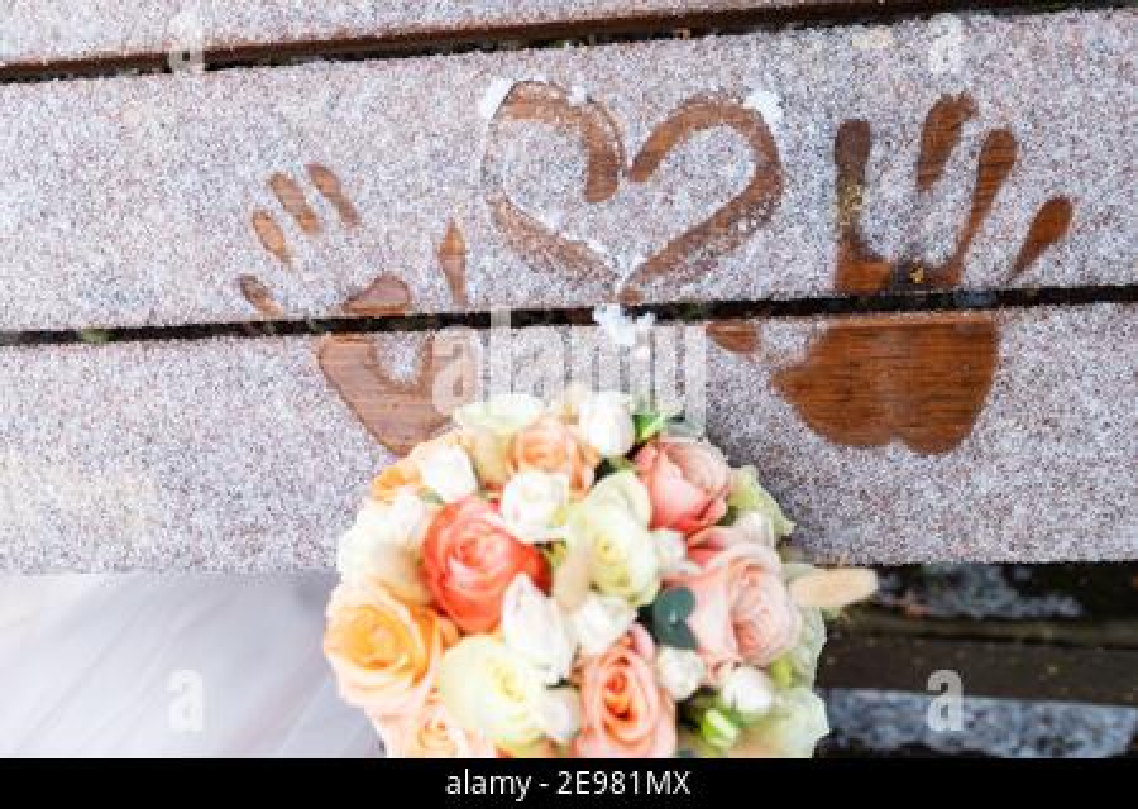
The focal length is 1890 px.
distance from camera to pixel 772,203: 107.6 cm
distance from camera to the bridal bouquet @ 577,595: 89.1 cm
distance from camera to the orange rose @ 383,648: 90.3 cm
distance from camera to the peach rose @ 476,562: 90.3 cm
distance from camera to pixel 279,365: 112.8 cm
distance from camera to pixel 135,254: 113.0 cm
